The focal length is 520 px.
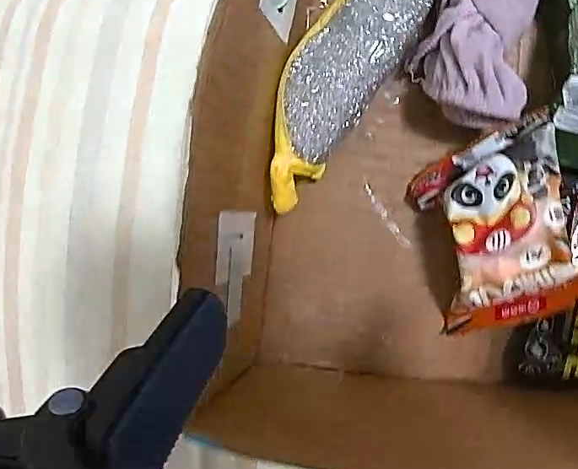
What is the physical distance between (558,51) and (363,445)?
7.72 inches

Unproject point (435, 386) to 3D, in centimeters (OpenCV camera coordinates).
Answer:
(6.7, 7.6, 23.7)

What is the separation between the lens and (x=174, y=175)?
0.923ft

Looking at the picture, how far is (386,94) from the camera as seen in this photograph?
24.6cm

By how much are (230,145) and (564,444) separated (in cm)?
17.0

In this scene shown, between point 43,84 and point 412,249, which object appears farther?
point 43,84

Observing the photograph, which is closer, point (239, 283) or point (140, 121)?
point (239, 283)

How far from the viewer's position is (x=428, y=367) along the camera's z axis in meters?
0.248

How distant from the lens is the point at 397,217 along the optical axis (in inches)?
9.75

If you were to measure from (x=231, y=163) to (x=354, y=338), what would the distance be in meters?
0.111

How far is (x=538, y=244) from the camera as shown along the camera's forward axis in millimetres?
194

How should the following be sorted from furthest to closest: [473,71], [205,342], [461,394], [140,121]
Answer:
[140,121], [461,394], [473,71], [205,342]

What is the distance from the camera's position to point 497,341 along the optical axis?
0.239m

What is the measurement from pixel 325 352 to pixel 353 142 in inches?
4.18

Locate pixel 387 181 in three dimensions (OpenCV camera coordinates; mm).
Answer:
(48, -26, 248)

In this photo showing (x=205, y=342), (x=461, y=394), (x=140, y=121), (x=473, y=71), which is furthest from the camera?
(x=140, y=121)

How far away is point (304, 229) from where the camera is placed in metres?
0.258

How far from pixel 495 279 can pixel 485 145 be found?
0.058 m

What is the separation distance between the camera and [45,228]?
0.301 m

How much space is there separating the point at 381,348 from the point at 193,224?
124mm

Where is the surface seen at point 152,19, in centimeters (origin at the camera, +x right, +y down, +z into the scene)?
(-8.7, -12.1, 28.3)

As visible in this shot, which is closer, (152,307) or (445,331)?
(445,331)

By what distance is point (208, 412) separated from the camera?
0.621ft
